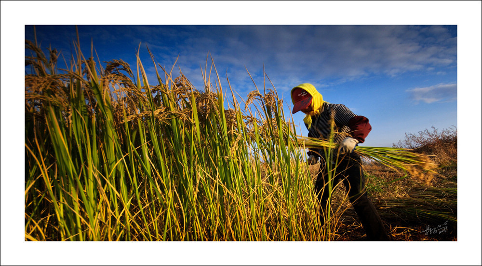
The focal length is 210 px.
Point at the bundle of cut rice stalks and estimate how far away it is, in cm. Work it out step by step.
Pixel: (385, 157)
Edges: (297, 137), (435, 169)
Apparent size = √((435 - 297)² + (169 - 137)²) = 142 px
Physical size ≈ 89.4 cm
Distance from the camera = focal length · physical size / apparent size = 210 · 89.4 / 142 = 132.2 cm
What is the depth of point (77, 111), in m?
0.987
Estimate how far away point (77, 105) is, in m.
0.989
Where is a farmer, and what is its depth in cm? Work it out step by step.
Pixel: (343, 154)
Edges: (307, 83), (373, 239)
Apparent size = √((373 - 307)² + (239 - 83)²) = 169 px
Physical size ≈ 111.3 cm
Distance from the camera = focal length · physical size / apparent size = 210 · 111.3 / 169 = 138.3 cm
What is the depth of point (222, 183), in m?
1.147
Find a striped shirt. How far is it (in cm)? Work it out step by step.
Pixel: (340, 125)
Edges: (306, 128), (368, 121)
Apparent size = √((368 - 306)² + (128 - 121)²) = 62 px
Physical size ≈ 40.6 cm
Distance from the camera = focal length · physical size / apparent size = 210 · 40.6 / 62 = 137.5 cm
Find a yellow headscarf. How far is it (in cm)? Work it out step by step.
Pixel: (314, 102)
Edges: (307, 83), (311, 126)
Apparent size = √((311 - 307)² + (126 - 83)²) = 43 px
Physical size ≈ 29.5 cm
Distance from the camera = focal length · physical size / apparent size = 210 · 29.5 / 43 = 144.1 cm
